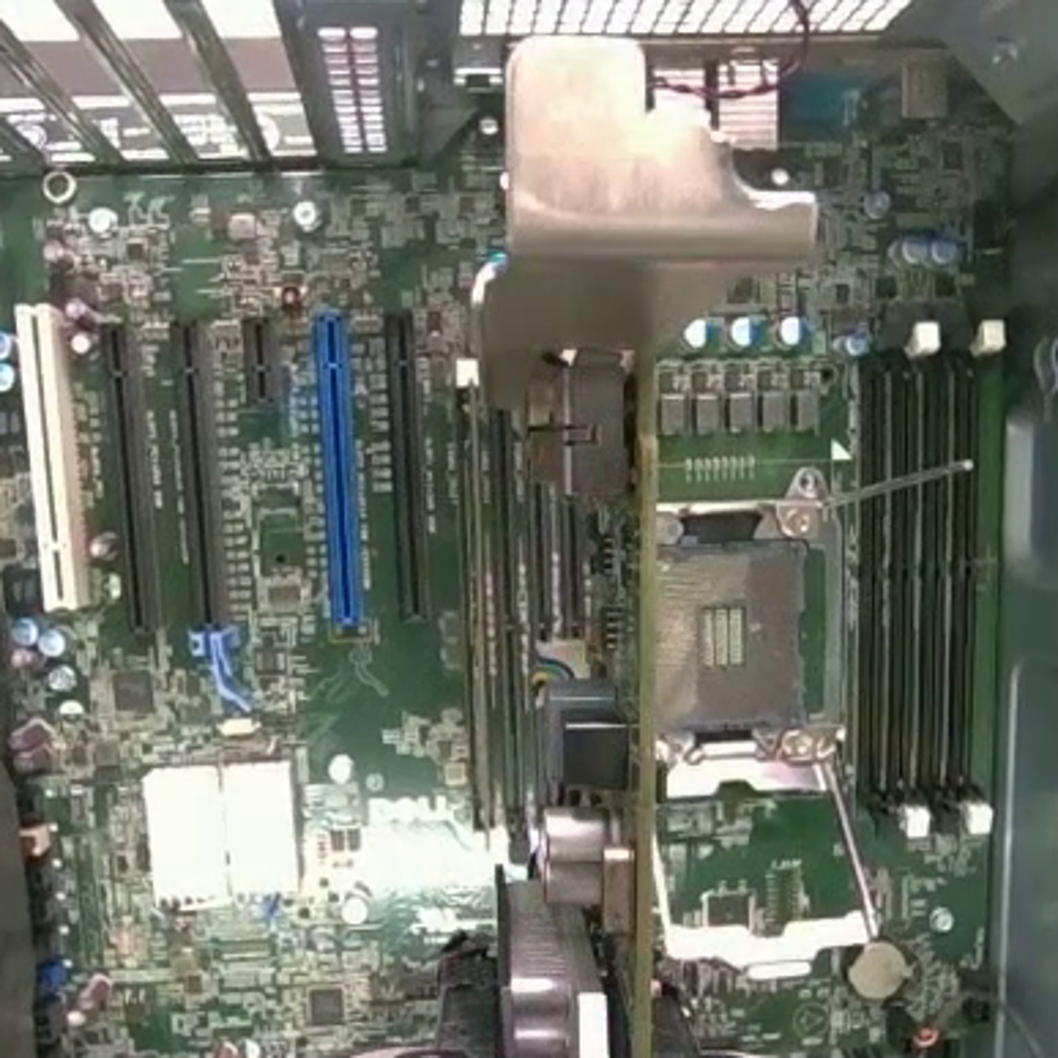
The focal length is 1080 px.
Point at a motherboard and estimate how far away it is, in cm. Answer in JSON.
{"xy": [274, 742], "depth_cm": 32.9}
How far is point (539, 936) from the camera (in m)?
0.13
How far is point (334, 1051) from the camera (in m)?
0.35
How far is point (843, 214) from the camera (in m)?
0.32
